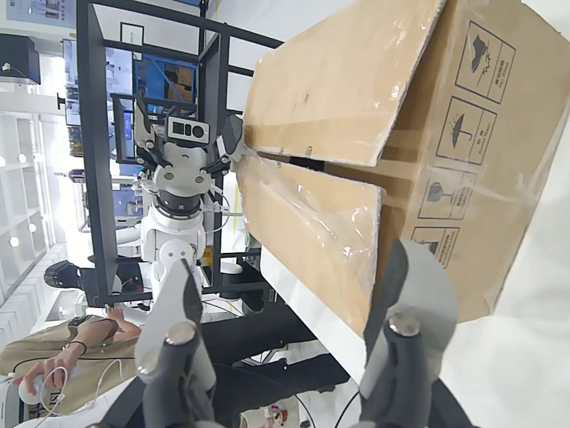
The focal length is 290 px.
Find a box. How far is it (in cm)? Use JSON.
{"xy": [432, 94], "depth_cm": 15.6}
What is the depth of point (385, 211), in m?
0.19
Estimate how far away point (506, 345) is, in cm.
27.4
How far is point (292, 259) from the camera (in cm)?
31.3
